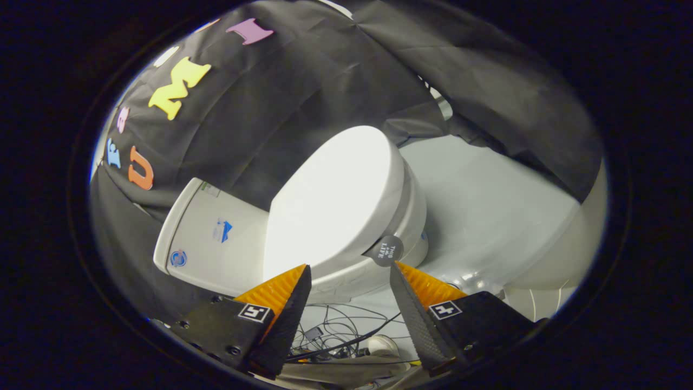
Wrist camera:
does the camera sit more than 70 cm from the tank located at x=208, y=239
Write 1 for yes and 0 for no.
0
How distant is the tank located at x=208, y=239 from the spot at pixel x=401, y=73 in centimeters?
108.1 cm
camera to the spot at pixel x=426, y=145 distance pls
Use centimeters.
75.2 cm
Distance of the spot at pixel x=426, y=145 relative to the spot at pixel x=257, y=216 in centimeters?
82.3 cm
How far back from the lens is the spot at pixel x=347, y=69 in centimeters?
65.9 cm
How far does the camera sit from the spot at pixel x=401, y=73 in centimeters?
60.6 cm
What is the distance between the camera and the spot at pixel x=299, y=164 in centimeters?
104.3 cm
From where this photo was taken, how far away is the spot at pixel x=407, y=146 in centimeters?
83.2 cm
